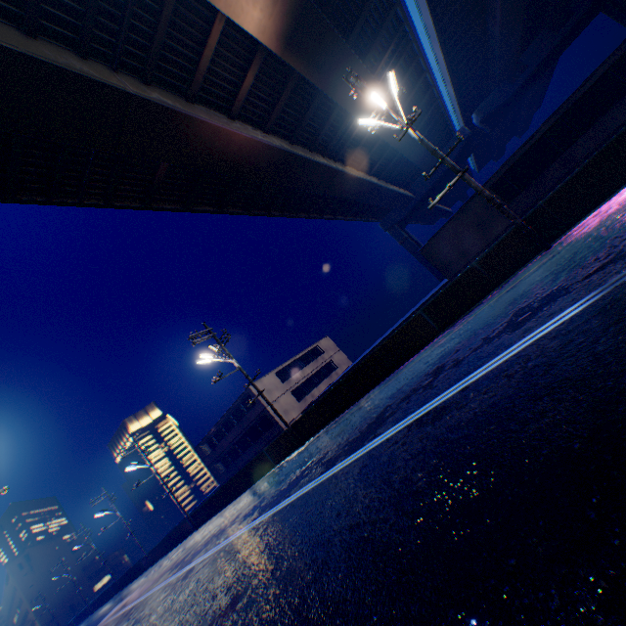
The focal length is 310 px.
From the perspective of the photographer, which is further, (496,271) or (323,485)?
(496,271)

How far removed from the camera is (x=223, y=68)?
13.1 m

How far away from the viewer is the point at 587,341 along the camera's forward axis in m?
3.82

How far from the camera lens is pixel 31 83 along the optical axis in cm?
820

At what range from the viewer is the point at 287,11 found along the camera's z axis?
37.6ft

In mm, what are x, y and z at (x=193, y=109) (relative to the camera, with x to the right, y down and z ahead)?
(-4830, -8221, 12617)

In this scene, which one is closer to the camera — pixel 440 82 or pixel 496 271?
pixel 496 271

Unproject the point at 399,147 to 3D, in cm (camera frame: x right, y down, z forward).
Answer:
(767, -1470, 2775)

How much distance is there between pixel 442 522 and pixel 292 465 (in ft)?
42.5

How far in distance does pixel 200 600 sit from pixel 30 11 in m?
15.4

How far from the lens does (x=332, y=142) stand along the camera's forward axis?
22.2 metres

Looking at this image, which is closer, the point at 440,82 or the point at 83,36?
the point at 83,36

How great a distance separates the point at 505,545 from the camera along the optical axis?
7.63ft

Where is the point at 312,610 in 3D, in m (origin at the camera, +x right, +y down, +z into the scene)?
(-0.01, 3.36, 3.53)

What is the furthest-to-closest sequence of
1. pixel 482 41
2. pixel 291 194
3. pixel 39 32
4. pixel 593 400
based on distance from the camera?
pixel 482 41, pixel 291 194, pixel 39 32, pixel 593 400

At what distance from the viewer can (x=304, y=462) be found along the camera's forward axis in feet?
42.1

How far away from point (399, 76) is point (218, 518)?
3325cm

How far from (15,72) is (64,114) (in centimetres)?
136

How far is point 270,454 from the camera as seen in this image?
20.5 metres

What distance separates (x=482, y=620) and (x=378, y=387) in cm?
1276

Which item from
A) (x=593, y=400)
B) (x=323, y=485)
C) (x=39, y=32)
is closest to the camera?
(x=593, y=400)

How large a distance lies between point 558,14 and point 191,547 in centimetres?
5871

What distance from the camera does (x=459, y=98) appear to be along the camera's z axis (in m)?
36.4
